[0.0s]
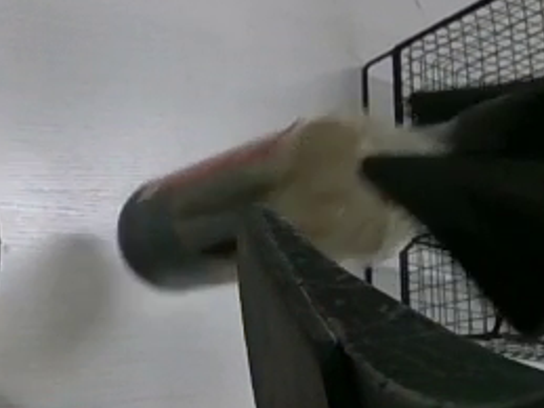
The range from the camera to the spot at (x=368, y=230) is 345 mm.
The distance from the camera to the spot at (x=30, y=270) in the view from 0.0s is 487 mm.
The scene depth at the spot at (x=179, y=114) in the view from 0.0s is 571 mm.
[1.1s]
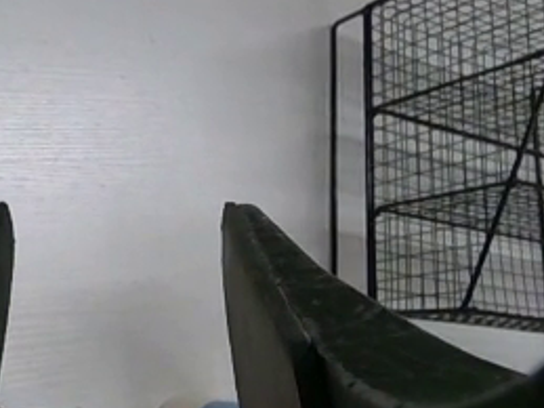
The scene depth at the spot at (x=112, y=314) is 497 mm.
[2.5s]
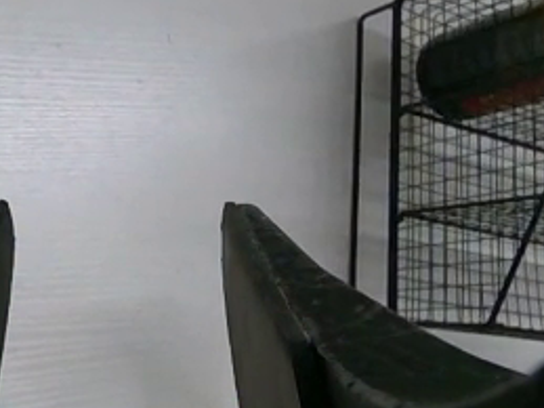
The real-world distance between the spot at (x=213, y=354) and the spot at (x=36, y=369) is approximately 115 mm.
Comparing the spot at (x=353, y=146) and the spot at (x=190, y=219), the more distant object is the spot at (x=353, y=146).
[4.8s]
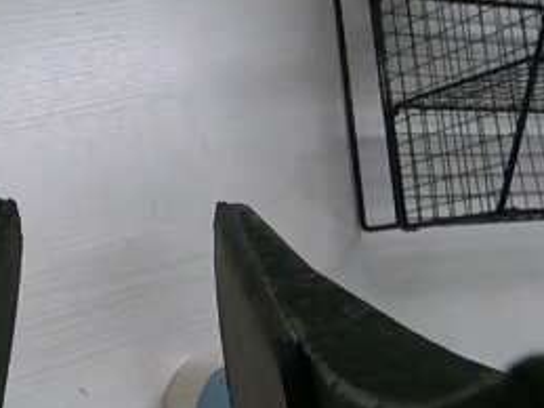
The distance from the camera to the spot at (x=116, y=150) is 455 mm.
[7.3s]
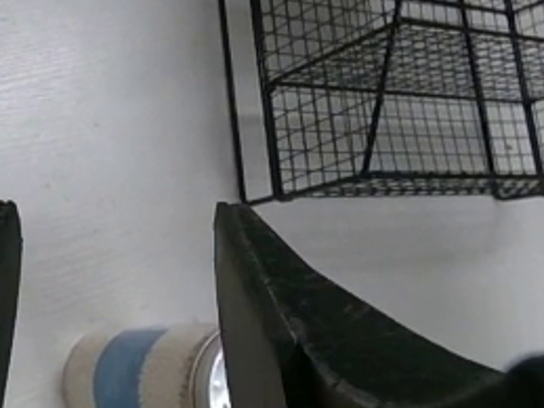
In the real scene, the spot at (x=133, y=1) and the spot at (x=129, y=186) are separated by 121 mm, point to point.
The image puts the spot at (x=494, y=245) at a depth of 675 mm.
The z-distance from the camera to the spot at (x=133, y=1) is 512 mm.
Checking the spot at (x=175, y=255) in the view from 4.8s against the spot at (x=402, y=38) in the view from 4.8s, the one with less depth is the spot at (x=175, y=255) in the view from 4.8s.
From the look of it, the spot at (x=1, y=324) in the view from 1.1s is 131 mm from the camera.
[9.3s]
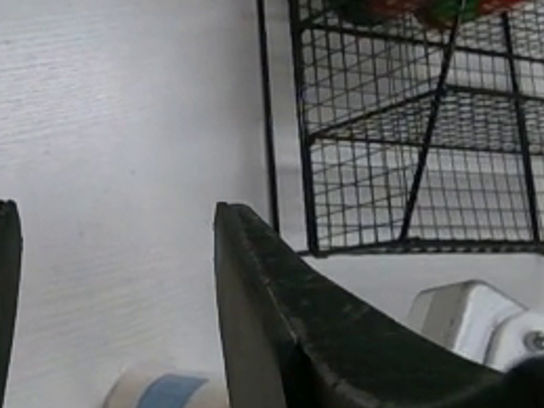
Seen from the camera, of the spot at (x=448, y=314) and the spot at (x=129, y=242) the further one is the spot at (x=129, y=242).
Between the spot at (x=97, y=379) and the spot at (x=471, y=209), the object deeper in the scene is the spot at (x=471, y=209).
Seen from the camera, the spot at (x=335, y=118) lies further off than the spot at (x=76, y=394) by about 127 mm.
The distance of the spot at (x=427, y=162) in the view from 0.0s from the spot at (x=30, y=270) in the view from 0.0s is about 290 mm.
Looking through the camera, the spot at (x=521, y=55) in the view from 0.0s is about 778 mm away.
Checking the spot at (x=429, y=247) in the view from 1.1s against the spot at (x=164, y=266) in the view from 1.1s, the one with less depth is the spot at (x=164, y=266) in the view from 1.1s.
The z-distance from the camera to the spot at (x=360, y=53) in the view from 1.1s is 664 mm.
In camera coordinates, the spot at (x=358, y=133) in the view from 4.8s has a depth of 542 mm.
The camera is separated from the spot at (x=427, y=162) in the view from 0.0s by 279 mm.
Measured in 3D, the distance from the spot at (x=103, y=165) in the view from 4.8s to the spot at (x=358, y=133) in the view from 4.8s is 175 mm.
